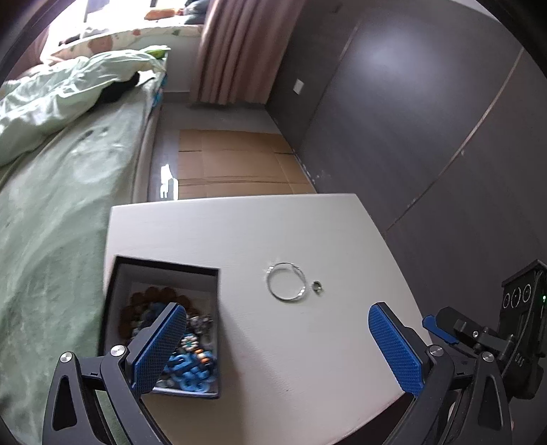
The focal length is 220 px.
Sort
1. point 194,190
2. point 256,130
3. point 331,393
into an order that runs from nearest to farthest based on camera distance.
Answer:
point 331,393 < point 194,190 < point 256,130

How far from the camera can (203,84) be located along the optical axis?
124.2 cm

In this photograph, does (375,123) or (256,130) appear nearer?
(375,123)

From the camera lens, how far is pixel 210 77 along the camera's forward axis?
120.6 cm

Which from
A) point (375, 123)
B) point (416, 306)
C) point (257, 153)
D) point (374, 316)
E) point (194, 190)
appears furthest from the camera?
point (257, 153)

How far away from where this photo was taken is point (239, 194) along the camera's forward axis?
95.8 cm

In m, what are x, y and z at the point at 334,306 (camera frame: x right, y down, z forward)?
(0.080, 0.108, 0.261)

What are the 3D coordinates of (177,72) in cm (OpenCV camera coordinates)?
(-68.2, -109.1, 117.9)

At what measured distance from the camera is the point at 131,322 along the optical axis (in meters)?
0.16

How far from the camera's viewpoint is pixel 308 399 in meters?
0.18

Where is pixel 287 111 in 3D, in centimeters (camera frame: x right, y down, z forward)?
(9.3, -74.9, 132.5)

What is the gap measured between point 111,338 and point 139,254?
0.12m

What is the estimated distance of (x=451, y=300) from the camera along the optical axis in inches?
18.71

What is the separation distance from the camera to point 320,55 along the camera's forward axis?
0.94 m

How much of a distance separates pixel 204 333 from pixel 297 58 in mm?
1554

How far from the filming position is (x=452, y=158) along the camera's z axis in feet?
1.53

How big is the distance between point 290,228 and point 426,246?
53.8 centimetres

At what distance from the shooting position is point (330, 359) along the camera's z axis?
0.21m

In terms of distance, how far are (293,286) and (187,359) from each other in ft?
0.52

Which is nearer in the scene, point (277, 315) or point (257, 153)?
point (277, 315)

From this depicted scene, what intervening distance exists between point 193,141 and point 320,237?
1.07 m

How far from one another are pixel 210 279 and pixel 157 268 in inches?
2.08
